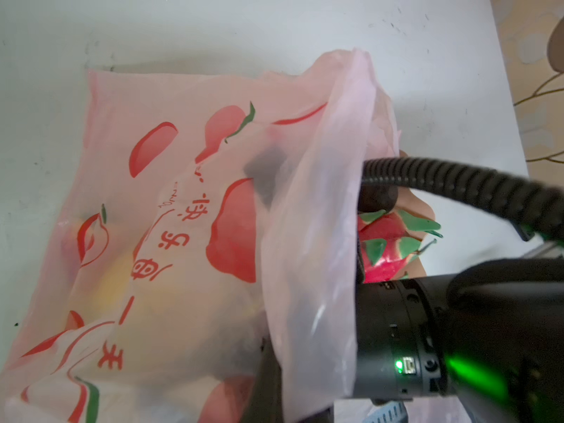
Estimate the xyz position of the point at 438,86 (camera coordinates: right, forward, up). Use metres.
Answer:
(0.313, 0.464, 0.233)

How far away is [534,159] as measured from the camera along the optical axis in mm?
572

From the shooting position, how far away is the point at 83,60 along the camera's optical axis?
0.28 metres

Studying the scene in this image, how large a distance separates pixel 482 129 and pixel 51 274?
75.4 cm

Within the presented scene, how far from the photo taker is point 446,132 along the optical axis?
0.46m

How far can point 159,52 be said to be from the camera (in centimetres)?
30.4

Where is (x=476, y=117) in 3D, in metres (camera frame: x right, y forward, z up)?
(0.417, 0.496, 0.188)

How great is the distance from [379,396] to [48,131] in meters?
0.38

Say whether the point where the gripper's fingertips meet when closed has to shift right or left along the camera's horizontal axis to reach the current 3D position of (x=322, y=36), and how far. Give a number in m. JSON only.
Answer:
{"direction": "right", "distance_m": 0.065}

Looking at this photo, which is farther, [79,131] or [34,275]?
[79,131]

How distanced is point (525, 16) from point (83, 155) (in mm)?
898

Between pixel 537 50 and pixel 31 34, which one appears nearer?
pixel 31 34

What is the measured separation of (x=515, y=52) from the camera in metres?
0.56

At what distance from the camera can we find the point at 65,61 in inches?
10.71

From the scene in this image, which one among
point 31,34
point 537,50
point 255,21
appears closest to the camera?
point 31,34

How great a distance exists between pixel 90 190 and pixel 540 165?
901 mm

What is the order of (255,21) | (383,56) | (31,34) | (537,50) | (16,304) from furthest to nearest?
(537,50)
(383,56)
(255,21)
(31,34)
(16,304)

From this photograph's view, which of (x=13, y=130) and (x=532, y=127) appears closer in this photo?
(x=13, y=130)

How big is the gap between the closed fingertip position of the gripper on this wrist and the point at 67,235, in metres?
0.28

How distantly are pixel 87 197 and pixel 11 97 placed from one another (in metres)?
0.12

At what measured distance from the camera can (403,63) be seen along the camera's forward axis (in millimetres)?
437

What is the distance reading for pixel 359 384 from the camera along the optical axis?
4.69 inches

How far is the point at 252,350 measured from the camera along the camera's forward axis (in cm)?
10.8

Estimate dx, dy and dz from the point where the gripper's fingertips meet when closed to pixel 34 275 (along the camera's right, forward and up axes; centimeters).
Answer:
(-25.7, 15.5, -1.1)

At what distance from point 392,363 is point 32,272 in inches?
13.36

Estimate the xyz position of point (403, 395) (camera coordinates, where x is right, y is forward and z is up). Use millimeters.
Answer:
(61, 117, -86)

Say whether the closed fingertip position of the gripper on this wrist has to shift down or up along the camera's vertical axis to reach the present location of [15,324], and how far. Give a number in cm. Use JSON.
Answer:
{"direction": "down", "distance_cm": 5.5}
